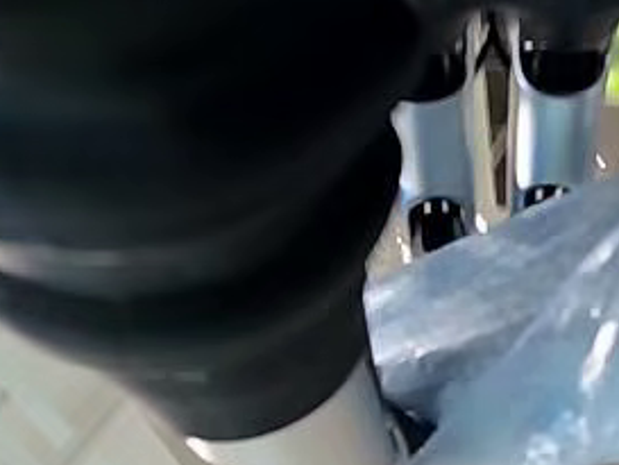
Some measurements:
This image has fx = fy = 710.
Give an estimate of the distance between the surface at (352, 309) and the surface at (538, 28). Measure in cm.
4.4cm

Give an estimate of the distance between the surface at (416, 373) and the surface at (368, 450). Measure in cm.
1.5cm

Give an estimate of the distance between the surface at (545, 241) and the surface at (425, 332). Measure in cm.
2.3cm

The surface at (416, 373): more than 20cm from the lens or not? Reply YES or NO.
NO

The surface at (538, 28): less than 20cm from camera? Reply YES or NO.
YES

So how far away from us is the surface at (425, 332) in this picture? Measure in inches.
4.2in

